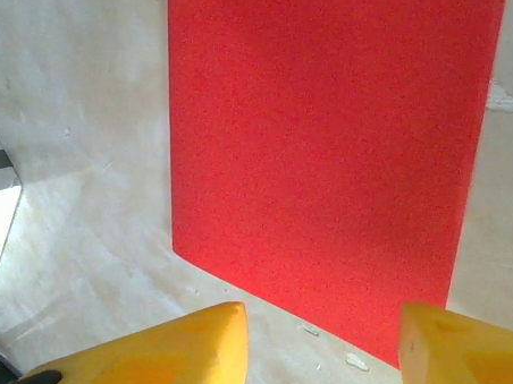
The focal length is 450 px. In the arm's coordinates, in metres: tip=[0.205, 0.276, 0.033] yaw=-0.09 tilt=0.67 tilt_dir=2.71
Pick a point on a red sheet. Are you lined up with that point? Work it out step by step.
Red sheet: pixel (337, 3)
Going straight down, the gripper lands at: (381, 278)
Error right in the image ≈ -0.013 m
Error up in the image ≈ 0.066 m
Image right, in the arm's axes = (cos(yaw), sin(yaw)) = (cos(-0.09), sin(-0.09)) = (0.996, -0.090)
Image up, in the arm's axes = (-sin(yaw), cos(yaw)) = (0.090, 0.996)
Move = error right × image right + error up × image up = -0.013 × (0.996, -0.090) + 0.066 × (0.090, 0.996) = (-0.007, 0.067) m
Goal = tip + move = (0.205, 0.276) + (-0.007, 0.067) = (0.198, 0.343) m
Length of the move = √((-0.007)² + 0.067²) = 0.067 m
Lined up (within 0.02 m)? 0.067 ≥ 0.02, so no
